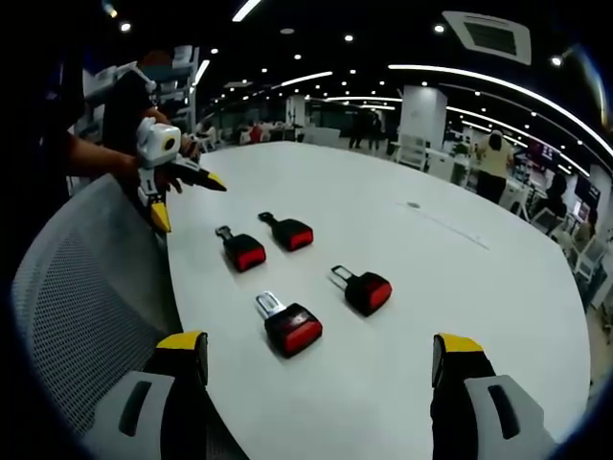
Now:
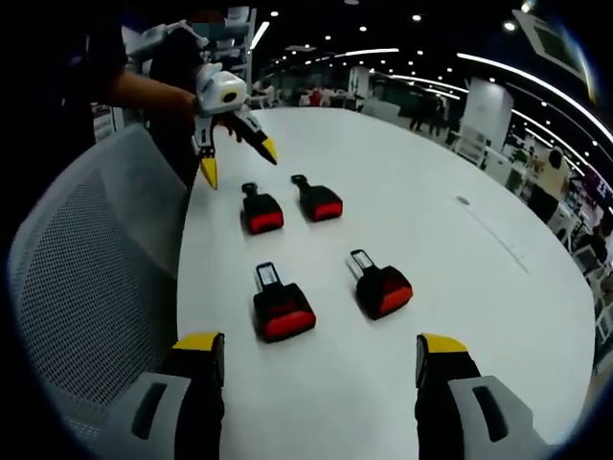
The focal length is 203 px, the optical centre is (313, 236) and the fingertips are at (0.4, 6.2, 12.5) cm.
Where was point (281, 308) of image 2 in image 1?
[292, 325]
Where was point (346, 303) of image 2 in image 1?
[339, 309]
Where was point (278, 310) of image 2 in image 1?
[289, 327]
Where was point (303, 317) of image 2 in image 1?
[312, 328]
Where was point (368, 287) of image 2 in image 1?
[355, 292]
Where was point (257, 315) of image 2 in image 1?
[269, 337]
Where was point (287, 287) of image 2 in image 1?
[290, 308]
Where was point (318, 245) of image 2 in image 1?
[300, 270]
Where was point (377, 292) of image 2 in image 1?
[364, 294]
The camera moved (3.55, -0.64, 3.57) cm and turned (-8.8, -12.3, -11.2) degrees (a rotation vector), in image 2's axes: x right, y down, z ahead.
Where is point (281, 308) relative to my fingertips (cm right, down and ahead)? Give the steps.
Match in image 1: (292, 325)
Lens distortion: small
Corrected for the turn = (292, 325) rotated by (8.8, 12.3, 11.2) degrees = (322, 288)
Shift in x = 322 - 281 = 41 px
Pixels from centre = 322 - 313 = 9 px
Depth = (focal length × move right - pixels from centre × move ahead) / shift = (203 × 3.55 - 9 × 3.57) / 41 = (720.65 - 32.13) / 41 = 688.52 / 41 = 16.8 cm
Right of the camera ≈ -2.7 cm
Down from the camera ≈ 6.3 cm
Offset = (right, down, depth) - fingertips = (-2.7, 6.3, 16.8) - (0.4, 6.2, 12.5) = (-3.1, 0.1, 4.3) cm
Between the fingers? no
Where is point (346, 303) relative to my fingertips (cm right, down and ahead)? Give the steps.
Match in image 1: (339, 309)
Lens distortion: small
Corrected for the turn = (339, 309) rotated by (8.8, 12.3, 11.2) degrees = (371, 286)
Shift in x = 371 - 346 = 25 px
Pixels from centre = 371 - 313 = 58 px
Depth = (focal length × move right - pixels from centre × move ahead) / shift = (203 × 3.55 - 58 × 3.57) / 25 = (720.65 - 207.06) / 25 = 513.59 / 25 = 20.5 cm
Right of the camera ≈ 3.5 cm
Down from the camera ≈ 7.1 cm
Offset = (right, down, depth) - fingertips = (3.5, 7.1, 20.5) - (0.4, 6.2, 12.5) = (3.1, 0.9, 8.0) cm
Between the fingers? no
